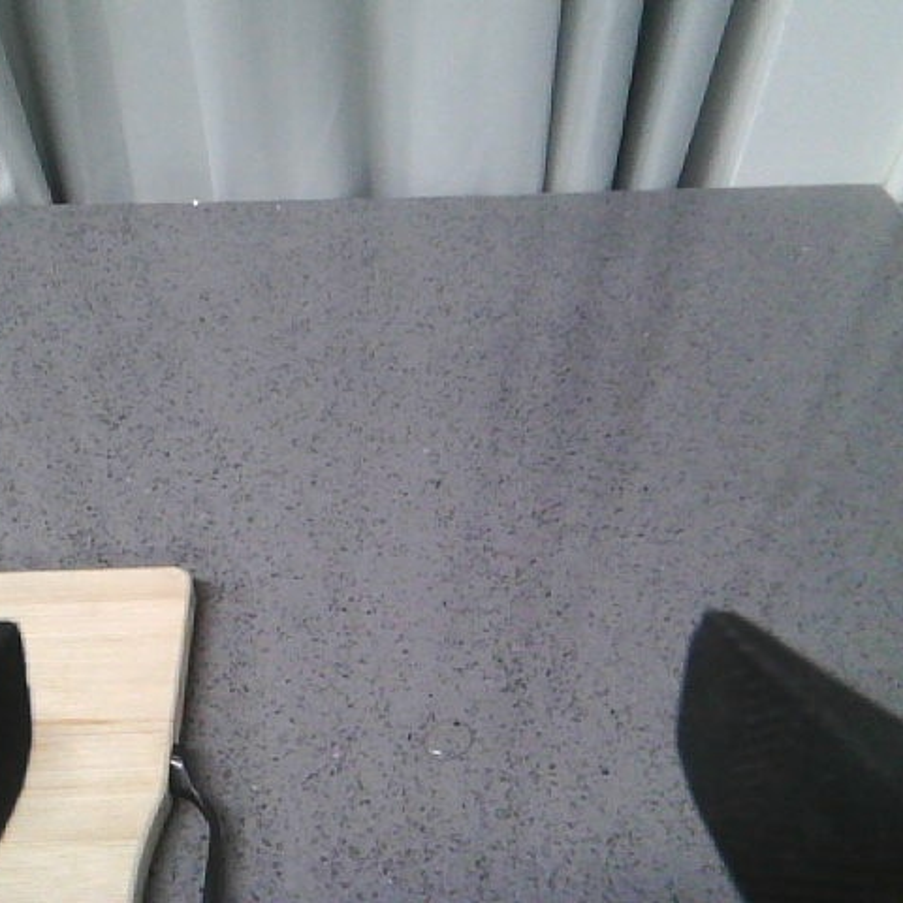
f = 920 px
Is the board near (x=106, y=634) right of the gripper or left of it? Left
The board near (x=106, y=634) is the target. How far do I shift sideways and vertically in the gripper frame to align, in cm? 10.7 cm left; 14.3 cm down
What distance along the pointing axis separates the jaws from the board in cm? 23.3 cm
